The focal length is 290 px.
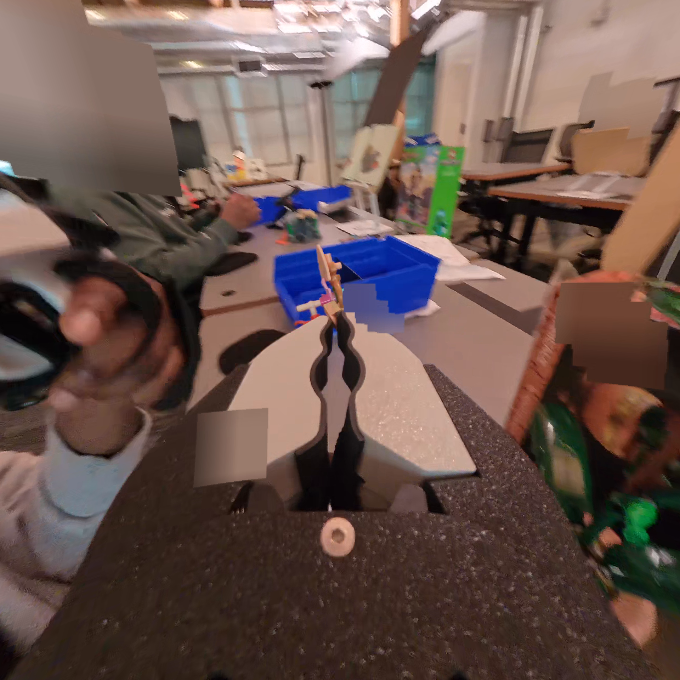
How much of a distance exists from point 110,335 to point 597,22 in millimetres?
6208

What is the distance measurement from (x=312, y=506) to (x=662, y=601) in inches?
9.40

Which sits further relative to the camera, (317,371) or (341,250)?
(341,250)

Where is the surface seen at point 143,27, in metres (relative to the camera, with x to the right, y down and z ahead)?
(-2.936, -4.664, 4.257)

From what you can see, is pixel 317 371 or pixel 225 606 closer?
pixel 225 606

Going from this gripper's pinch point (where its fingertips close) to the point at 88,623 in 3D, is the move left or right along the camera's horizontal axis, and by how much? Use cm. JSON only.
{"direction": "left", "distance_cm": 3.6}

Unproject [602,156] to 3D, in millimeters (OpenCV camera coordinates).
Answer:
(1362, -953, 1477)

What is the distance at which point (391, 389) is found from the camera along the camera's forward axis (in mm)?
85

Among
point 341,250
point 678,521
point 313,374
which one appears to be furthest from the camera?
point 341,250

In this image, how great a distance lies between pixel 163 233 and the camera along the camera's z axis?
2.681 feet

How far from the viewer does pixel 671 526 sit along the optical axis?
0.650 ft

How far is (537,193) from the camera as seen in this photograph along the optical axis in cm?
170.0

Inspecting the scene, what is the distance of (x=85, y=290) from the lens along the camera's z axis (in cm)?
10.9

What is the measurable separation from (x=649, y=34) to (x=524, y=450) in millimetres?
5571

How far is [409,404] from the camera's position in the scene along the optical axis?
0.262ft

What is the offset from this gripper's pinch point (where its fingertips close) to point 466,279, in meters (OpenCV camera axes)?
(0.313, -0.138, 0.556)

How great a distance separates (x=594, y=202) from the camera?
1414mm

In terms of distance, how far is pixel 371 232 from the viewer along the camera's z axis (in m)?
1.09

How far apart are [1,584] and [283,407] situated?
1.036 ft

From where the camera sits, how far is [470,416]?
0.252 ft

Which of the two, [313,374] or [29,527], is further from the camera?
[29,527]

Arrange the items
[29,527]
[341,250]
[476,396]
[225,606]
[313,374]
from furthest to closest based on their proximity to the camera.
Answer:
[341,250], [476,396], [29,527], [313,374], [225,606]

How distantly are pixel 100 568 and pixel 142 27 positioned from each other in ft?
22.80

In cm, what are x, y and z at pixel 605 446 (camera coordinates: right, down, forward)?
(21.1, 8.4, 22.7)

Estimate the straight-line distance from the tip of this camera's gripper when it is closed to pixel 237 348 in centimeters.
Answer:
39.8

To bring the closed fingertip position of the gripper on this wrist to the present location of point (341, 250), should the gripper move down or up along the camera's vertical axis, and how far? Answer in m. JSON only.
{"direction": "up", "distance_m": 0.197}

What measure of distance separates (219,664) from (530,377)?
0.32 m
